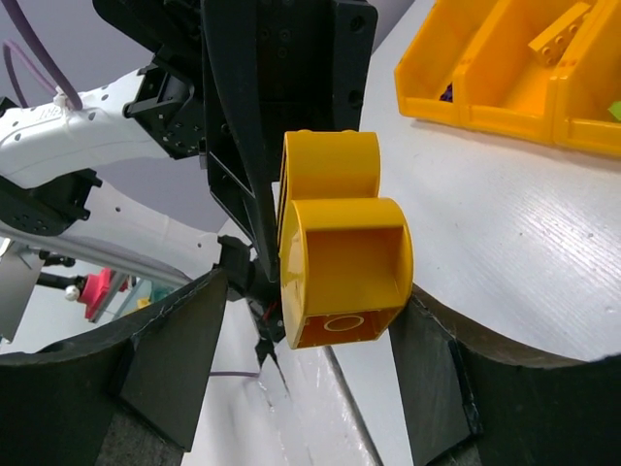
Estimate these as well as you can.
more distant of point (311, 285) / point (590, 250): point (590, 250)
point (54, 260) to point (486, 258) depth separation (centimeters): 83.6
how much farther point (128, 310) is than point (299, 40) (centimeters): 83.3
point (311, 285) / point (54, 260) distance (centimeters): 144.6
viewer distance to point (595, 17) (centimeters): 34.7
